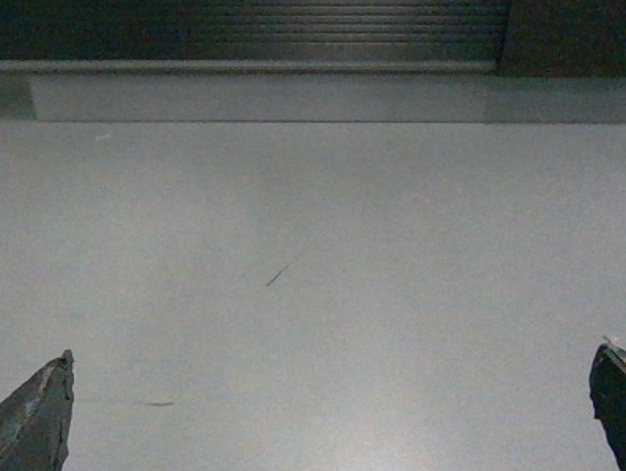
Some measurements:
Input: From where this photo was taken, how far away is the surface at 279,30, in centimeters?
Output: 164.3
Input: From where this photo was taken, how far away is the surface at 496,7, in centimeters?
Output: 159.8
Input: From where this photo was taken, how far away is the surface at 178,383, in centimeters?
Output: 89.8
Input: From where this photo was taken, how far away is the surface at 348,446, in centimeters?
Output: 82.7
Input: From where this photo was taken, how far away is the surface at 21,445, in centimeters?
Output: 7.8
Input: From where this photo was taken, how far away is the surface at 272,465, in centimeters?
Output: 79.8
